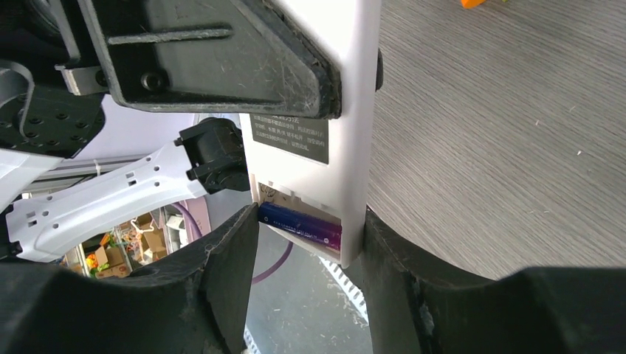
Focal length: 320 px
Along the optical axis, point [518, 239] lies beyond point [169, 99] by 0.152 metres.
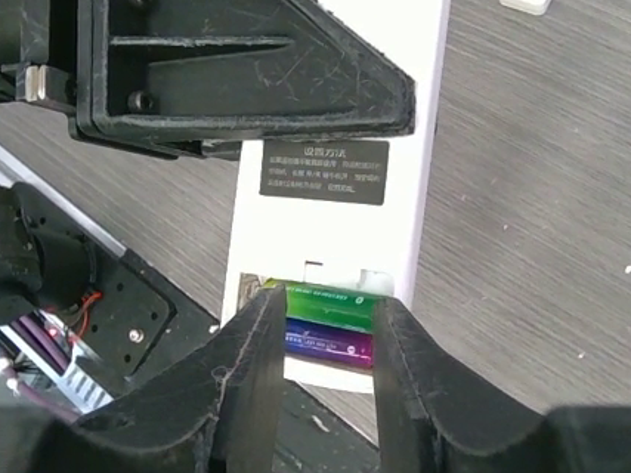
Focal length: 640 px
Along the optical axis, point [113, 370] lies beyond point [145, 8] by 0.329 metres.
